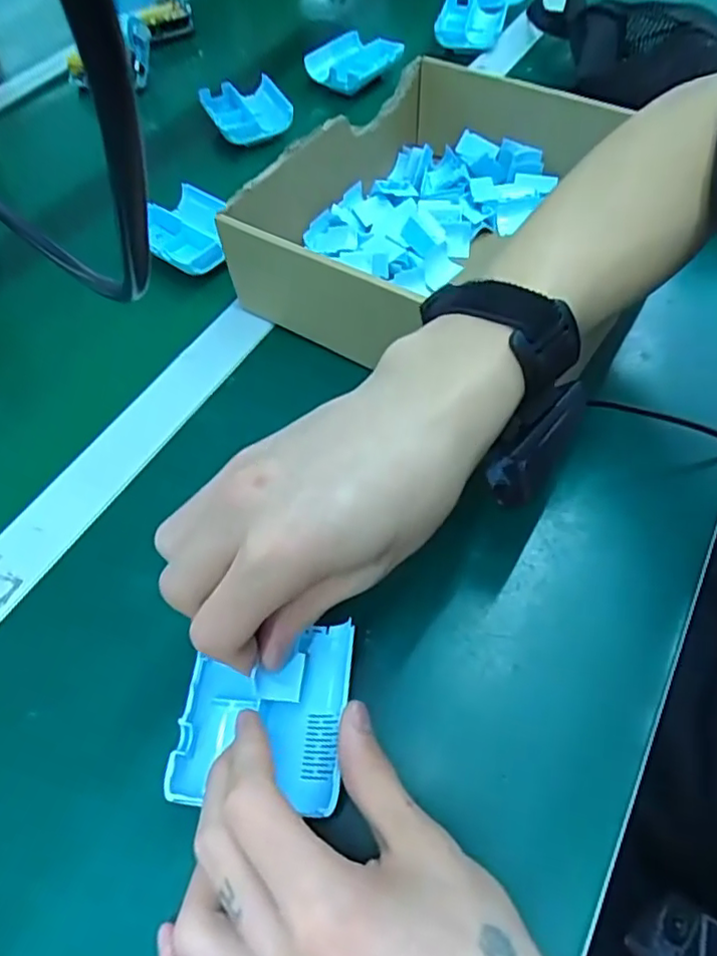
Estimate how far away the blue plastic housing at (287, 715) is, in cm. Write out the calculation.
Opposite edges: (313, 627), (313, 819)
Actual span ≈ 8.3 cm
Span in the image = 819 − 627 = 192 px
Focal length ≈ 620 px
Depth = focal length × actual span ÷ span in the image = 620 × 8.3 ÷ 192 = 26.8 cm
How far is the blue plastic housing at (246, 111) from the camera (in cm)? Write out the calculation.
Opposite edges: (212, 121), (288, 99)
Actual span ≈ 7.4 cm
Span in the image = √((288 − 212)² + (121 − 99)²) = 79 px
Depth = focal length × actual span ÷ span in the image = 620 × 7.4 ÷ 79 = 58.1 cm
